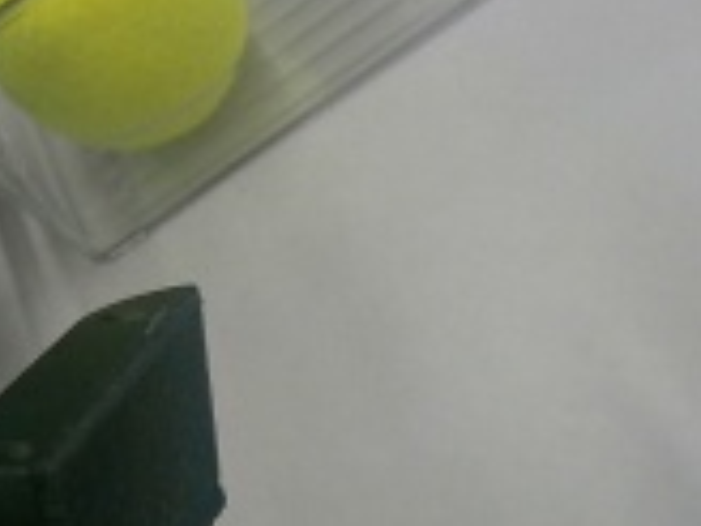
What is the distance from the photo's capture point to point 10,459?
2.81 inches

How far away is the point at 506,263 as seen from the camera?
212 millimetres

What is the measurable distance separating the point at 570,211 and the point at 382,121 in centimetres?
6.1

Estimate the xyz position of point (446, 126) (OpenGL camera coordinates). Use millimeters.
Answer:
(25, 34, -239)

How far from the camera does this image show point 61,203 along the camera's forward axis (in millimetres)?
270

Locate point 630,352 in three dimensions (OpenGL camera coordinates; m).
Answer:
(0.059, -0.019, -0.188)

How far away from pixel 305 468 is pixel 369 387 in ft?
0.076

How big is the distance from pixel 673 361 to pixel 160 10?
0.140 meters

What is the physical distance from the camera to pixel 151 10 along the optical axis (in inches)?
8.89

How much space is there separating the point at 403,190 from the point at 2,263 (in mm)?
125

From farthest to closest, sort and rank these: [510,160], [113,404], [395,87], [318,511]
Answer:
[395,87] > [510,160] > [318,511] > [113,404]

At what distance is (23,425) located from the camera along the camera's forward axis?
76 mm

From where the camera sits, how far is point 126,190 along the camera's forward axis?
0.271 m

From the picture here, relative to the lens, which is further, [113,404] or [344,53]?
[344,53]

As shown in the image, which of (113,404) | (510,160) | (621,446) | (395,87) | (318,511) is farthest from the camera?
(395,87)

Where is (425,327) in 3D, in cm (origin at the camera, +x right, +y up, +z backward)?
(1.8, -1.5, -21.3)

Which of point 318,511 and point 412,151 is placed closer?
point 318,511

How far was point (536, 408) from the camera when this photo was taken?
191mm

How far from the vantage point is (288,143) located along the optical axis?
10.19 inches

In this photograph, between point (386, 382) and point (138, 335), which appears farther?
point (386, 382)

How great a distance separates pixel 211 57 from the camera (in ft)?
0.796

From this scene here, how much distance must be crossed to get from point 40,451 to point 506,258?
0.502ft

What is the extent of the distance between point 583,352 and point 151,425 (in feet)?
0.409
